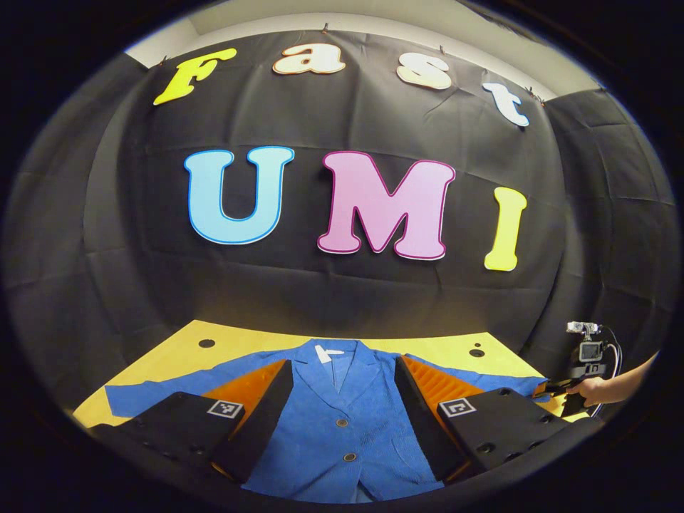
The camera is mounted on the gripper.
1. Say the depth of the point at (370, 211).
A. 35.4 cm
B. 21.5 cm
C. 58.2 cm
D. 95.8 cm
C
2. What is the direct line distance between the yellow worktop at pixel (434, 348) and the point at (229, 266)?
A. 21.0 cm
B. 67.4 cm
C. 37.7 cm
B
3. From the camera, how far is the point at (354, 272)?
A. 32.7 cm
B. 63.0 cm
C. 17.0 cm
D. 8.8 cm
B
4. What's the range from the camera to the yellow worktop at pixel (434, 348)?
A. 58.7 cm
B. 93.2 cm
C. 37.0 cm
A
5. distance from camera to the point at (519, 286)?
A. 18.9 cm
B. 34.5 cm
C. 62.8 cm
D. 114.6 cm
C
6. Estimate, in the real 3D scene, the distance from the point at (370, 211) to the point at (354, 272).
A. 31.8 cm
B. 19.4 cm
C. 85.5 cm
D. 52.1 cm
B
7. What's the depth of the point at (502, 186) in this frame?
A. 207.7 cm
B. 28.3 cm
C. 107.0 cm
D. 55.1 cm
D
